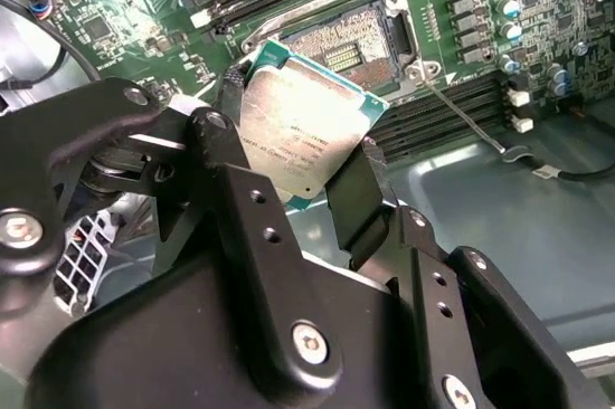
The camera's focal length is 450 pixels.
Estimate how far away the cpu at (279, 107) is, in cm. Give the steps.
Actual size ≈ 4.9 cm
Edge pixels: (232, 69), (345, 160)
Size in the image = √((345 − 232)² + (160 − 69)²) = 145 px
Distance from the camera = focal length × actual size ÷ size in the image = 450 × 4.9 ÷ 145 = 15.2 cm
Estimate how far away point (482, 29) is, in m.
0.25
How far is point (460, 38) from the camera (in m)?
0.25
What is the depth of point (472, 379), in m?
0.07
